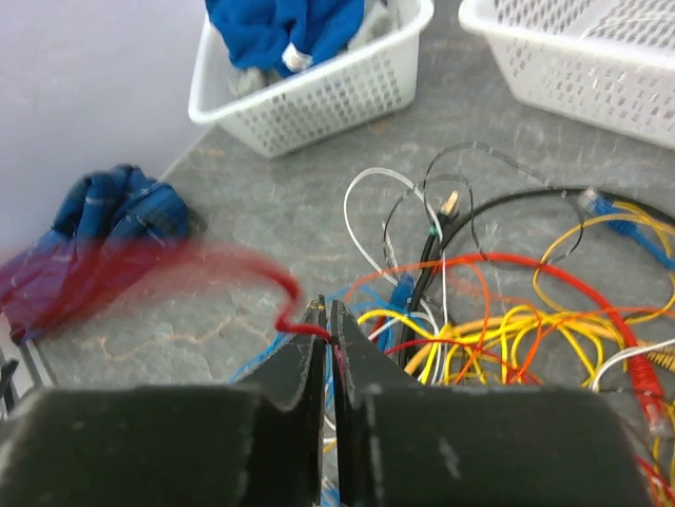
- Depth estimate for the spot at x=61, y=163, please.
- 56.3 cm.
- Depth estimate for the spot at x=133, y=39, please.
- 56.1 cm.
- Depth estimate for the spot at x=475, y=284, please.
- 32.4 cm.
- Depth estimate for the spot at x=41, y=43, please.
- 49.8 cm.
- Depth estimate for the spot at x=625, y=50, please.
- 25.7 cm.
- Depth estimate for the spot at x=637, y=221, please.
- 28.3 cm.
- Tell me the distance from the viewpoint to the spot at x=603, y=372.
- 25.6 cm.
